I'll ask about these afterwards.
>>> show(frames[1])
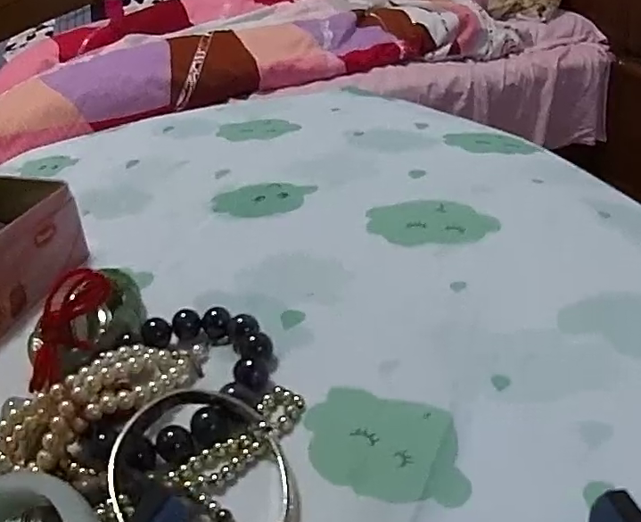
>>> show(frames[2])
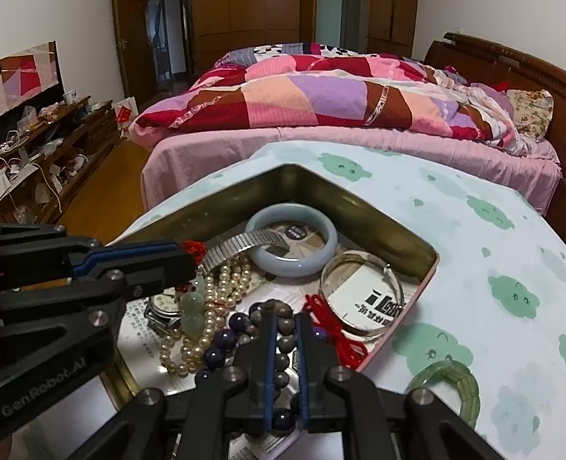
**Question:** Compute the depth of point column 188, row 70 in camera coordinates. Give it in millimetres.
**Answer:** 3790 millimetres

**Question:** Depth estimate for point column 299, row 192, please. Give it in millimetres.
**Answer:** 240 millimetres

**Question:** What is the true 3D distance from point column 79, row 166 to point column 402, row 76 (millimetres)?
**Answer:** 1971 millimetres

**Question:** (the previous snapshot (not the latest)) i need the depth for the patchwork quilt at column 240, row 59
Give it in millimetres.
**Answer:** 1067 millimetres

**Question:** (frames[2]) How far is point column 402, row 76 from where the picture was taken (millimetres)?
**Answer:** 1000 millimetres

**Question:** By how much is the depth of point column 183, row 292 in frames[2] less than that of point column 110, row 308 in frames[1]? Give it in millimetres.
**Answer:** 75 millimetres

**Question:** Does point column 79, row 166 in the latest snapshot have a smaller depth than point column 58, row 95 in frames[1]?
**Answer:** no

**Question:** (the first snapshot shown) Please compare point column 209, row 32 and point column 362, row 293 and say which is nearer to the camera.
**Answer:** point column 362, row 293

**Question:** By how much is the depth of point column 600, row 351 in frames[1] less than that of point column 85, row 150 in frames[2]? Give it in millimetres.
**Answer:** 1335 millimetres

